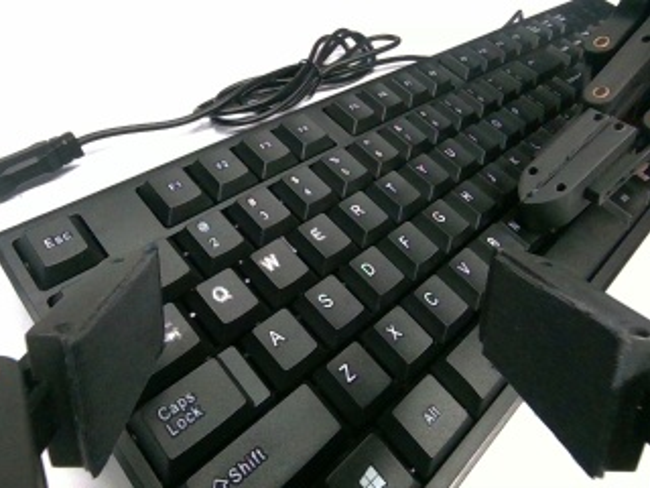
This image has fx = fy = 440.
### If I'm looking through this camera, how far away is the unplugged plug? Reply in plain English.
Somewhere near 14 centimetres.

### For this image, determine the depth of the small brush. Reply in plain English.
This photo doesn't show any small brush.

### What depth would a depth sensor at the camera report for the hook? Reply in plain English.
This photo doesn't show any hook.

